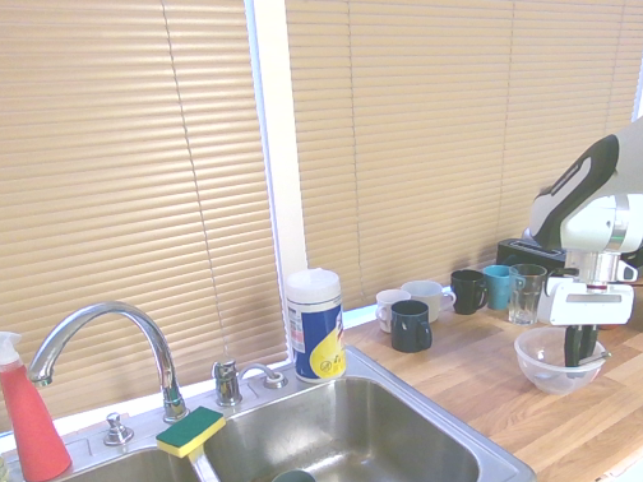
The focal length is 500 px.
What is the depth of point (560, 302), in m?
0.844
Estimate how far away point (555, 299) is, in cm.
83.9
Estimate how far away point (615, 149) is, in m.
0.597
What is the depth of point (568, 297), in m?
0.852
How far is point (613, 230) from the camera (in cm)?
74.8
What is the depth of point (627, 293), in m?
0.901
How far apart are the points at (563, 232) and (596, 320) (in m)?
0.215
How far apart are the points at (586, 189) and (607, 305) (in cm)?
32.5
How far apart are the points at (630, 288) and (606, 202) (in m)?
0.226
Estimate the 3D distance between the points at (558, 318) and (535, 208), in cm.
19.4
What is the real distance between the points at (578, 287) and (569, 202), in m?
0.221
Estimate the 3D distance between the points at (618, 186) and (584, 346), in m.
0.380
